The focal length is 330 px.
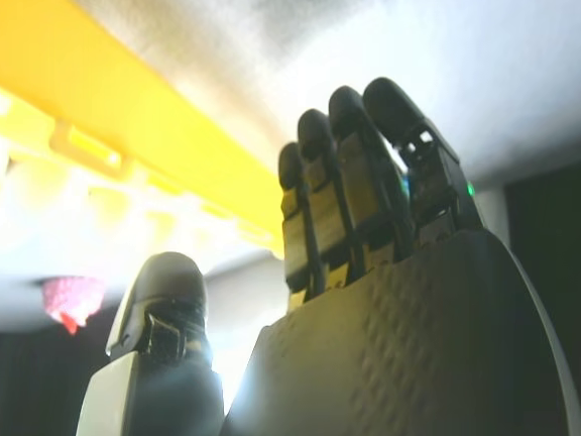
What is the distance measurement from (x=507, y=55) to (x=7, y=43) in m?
0.234

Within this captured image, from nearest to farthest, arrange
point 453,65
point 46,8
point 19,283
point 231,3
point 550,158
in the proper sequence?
point 46,8
point 231,3
point 453,65
point 550,158
point 19,283

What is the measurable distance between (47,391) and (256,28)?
0.861m

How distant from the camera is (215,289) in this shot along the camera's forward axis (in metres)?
0.547

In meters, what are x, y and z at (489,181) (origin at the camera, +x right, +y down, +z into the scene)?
(0.222, -0.041, 0.355)

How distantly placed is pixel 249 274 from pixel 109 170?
0.415m

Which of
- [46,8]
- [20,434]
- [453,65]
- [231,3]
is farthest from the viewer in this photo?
[20,434]

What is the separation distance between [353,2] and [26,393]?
3.142 feet

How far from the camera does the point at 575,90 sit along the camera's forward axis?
0.229 meters

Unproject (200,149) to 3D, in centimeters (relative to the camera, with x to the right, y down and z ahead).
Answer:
(-3.9, -3.0, 15.1)

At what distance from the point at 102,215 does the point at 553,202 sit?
0.431m

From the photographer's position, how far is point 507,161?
32.0 cm

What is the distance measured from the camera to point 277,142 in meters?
0.246

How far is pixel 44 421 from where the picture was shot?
70.0 centimetres

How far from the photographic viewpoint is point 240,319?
50.4 centimetres

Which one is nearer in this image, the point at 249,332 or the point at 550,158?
the point at 550,158

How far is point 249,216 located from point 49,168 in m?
0.113

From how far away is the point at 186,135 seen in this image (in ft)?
0.473

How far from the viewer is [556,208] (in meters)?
0.344

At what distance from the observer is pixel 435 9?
0.161 metres

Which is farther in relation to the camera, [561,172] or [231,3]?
[561,172]

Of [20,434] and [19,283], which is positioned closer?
[19,283]

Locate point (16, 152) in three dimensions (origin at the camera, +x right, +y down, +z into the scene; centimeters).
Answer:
(-14.1, -3.4, 18.3)
